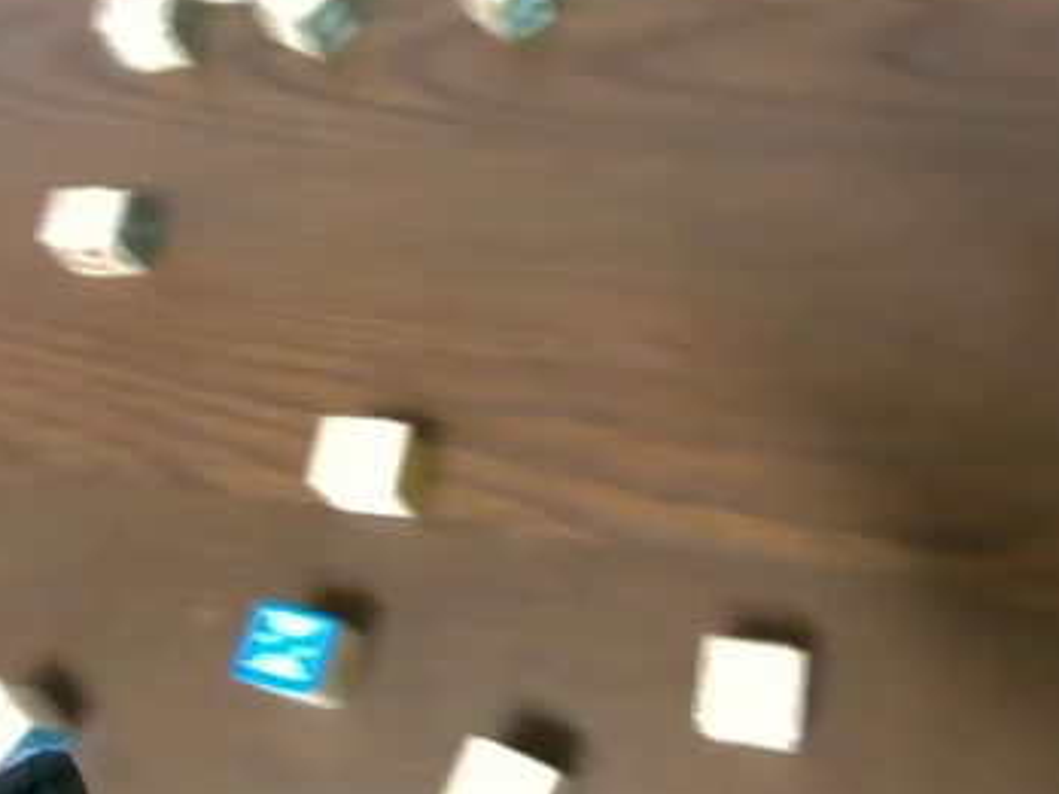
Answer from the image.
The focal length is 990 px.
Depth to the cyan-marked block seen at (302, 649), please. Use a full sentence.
The cyan-marked block seen at (302, 649) lies at roughly 14.0 inches from the camera.

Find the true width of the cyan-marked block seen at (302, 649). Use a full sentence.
For the cyan-marked block seen at (302, 649), the width is 1.2 inches.

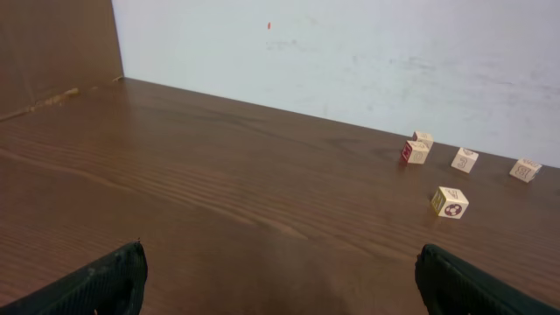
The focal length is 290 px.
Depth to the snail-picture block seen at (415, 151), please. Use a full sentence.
The snail-picture block seen at (415, 151) lies at roughly 19.1 inches from the camera.

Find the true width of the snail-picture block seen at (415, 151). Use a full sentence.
For the snail-picture block seen at (415, 151), the width is 1.5 inches.

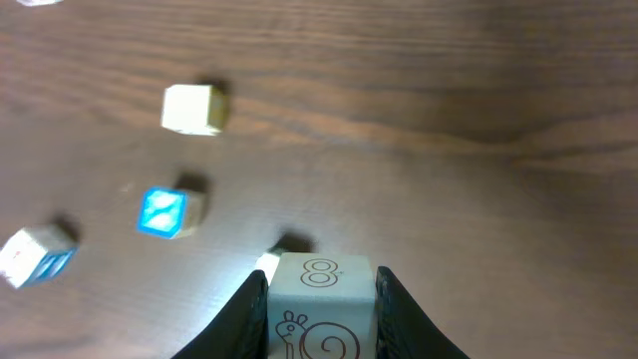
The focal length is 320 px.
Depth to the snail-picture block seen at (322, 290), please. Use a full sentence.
The snail-picture block seen at (322, 290) lies at roughly 3.3 inches from the camera.

